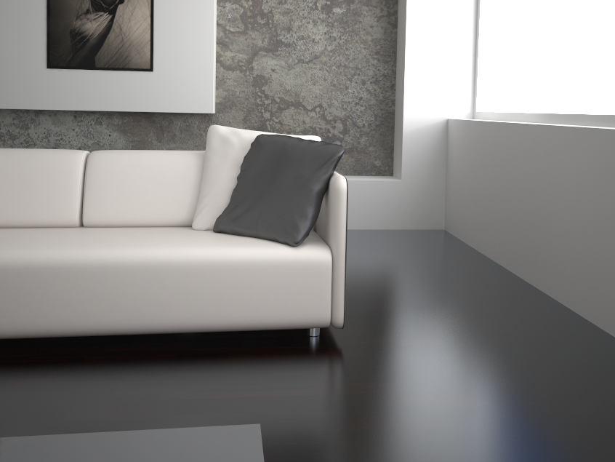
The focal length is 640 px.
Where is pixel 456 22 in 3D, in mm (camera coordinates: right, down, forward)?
(1146, -1599, 4741)

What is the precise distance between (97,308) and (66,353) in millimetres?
209

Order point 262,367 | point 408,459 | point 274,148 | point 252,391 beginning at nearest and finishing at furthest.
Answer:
point 408,459 → point 252,391 → point 262,367 → point 274,148

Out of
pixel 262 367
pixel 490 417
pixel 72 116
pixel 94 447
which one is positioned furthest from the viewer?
pixel 72 116

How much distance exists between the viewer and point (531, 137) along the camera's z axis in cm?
344

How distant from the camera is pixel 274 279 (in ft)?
8.28

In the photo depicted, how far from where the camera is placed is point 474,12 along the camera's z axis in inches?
187

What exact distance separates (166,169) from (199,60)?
189 cm

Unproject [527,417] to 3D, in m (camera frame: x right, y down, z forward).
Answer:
(0.68, 0.57, 2.04)

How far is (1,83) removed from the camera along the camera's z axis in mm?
4537

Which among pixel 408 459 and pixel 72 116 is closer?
pixel 408 459

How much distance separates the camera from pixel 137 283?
245 cm

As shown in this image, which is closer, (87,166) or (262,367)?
(262,367)

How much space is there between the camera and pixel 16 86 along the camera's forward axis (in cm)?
455

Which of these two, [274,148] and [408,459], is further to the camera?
[274,148]

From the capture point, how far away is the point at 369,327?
2815 millimetres

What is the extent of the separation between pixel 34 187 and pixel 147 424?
1.43m

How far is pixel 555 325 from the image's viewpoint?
9.41ft

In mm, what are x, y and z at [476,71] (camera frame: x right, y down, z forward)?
(1307, -1222, 4798)

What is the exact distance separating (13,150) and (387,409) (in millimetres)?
2063

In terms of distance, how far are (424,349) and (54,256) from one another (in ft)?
4.73

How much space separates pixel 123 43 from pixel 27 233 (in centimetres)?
225

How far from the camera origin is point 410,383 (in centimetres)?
227
